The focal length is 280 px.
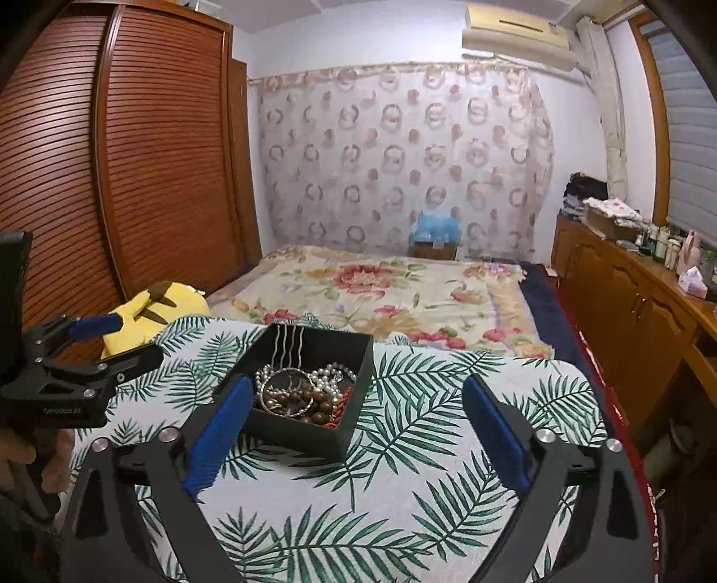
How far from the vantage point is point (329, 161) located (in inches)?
76.16

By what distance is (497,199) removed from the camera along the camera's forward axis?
1.74 m

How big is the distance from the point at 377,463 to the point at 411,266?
1.17 meters

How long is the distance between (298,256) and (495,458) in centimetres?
143.7

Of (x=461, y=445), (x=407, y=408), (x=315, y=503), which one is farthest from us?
(x=407, y=408)

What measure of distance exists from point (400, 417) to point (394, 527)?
0.12 metres

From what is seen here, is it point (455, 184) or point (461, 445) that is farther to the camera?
point (455, 184)

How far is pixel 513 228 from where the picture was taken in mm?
1785

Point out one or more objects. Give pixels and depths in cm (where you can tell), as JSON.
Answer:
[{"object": "black open box", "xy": [297, 437], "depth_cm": 21.2}, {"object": "brown bead bracelet", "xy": [309, 397]}, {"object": "yellow plush toy", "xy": [152, 314], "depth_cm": 60.8}, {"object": "pearl necklace", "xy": [334, 374]}, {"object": "palm-leaf cloth", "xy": [426, 448], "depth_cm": 22.7}]

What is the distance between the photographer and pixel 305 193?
209.8cm

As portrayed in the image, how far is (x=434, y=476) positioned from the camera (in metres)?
0.20

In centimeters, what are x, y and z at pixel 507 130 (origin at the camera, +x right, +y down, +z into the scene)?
(107.8, -122.9, 147.8)

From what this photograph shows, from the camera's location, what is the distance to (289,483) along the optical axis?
0.20 meters

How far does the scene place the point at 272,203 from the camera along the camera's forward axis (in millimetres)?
2203

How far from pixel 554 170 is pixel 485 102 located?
0.71m

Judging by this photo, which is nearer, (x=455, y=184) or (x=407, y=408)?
(x=407, y=408)

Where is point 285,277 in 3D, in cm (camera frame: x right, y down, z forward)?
(-32.5, -11.4, 122.9)

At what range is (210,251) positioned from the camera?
113.9 cm
